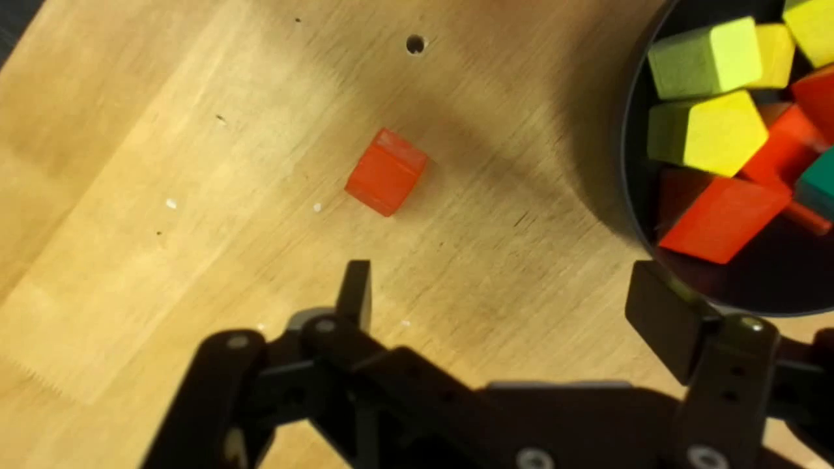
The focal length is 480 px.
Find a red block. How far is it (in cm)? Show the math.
Position in the image: (383, 178)
Edge pixels: (366, 204), (407, 142)
Size in the image = √((407 - 366)² + (204 - 142)²) = 74 px
Actual size ≈ 3.7 cm
Depth = focal length × actual size / size in the image = 480 × 3.7 / 74 = 24.0 cm
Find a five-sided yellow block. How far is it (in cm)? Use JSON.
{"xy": [777, 47], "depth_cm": 23.0}
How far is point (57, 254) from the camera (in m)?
0.278
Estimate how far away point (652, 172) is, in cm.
26.5
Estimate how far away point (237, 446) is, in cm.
8.0
